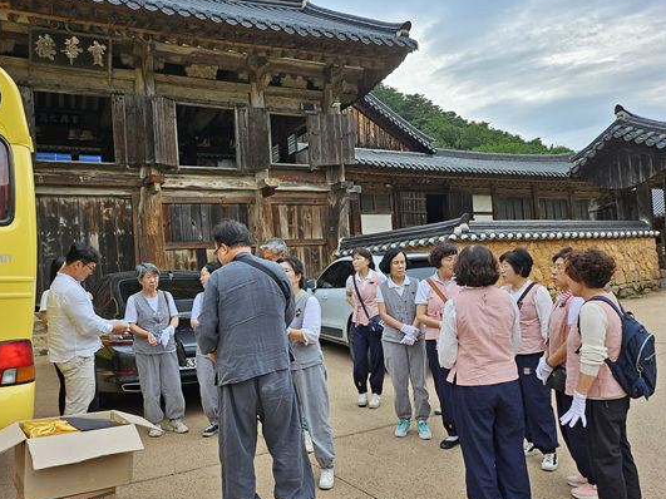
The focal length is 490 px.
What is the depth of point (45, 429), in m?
2.78
